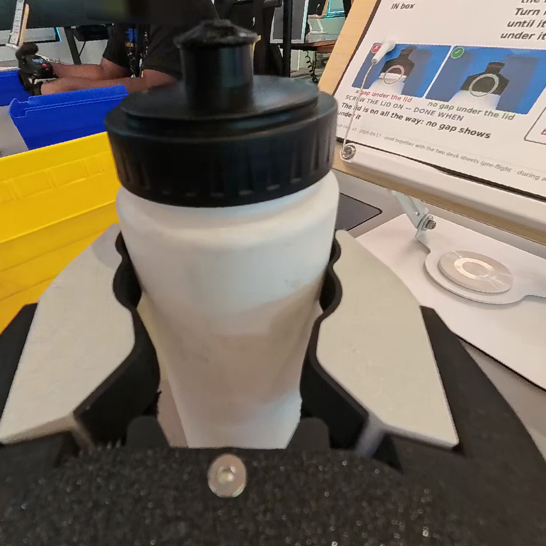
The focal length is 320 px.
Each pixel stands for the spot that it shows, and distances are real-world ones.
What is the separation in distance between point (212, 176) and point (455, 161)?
215mm

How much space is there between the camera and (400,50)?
0.255 m

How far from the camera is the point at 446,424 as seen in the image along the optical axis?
0.220ft

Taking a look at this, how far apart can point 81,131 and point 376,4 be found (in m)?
0.664

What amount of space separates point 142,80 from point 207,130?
1.073 metres

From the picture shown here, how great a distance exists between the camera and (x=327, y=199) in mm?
89

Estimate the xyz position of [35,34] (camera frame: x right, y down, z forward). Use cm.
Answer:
(-290.2, -292.6, 337.1)

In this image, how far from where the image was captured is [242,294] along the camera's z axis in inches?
3.50

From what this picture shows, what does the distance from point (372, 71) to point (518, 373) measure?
0.262 metres

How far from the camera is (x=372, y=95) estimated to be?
0.870 ft

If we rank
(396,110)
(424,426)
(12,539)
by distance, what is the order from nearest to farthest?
(12,539) → (424,426) → (396,110)

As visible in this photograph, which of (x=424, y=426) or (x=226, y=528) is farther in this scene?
(x=424, y=426)

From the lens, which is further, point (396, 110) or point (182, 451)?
point (396, 110)

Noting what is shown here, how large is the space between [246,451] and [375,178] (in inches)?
9.76

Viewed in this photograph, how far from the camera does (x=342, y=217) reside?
44.3 cm

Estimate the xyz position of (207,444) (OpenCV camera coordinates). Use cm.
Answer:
(-3.1, 7.8, 14.7)

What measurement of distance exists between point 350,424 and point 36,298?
291 millimetres

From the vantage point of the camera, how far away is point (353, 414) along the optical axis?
0.068 meters

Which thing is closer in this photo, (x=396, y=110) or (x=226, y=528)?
(x=226, y=528)

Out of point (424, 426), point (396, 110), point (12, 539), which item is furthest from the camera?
point (396, 110)

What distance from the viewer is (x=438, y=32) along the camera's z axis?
0.239m

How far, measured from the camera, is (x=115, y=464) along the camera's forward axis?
4.9cm

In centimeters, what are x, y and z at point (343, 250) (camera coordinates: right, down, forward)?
(2.3, -0.8, 11.3)
